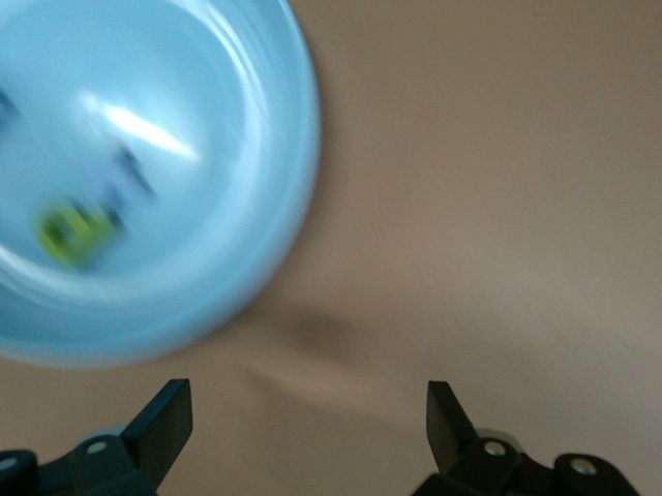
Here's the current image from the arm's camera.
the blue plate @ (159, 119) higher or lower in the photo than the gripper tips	Higher.
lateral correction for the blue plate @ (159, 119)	Left.
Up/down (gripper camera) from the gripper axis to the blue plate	Up.
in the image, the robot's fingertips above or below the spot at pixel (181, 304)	Below.
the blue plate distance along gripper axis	2.2 centimeters.
